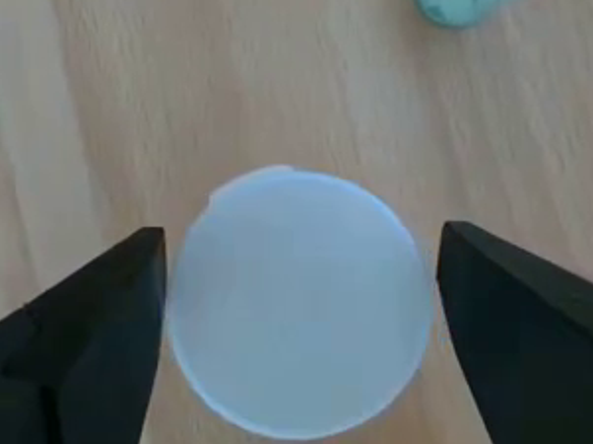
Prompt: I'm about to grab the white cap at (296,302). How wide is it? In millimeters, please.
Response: 37mm

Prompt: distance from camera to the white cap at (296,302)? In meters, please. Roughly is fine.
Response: 0.09m

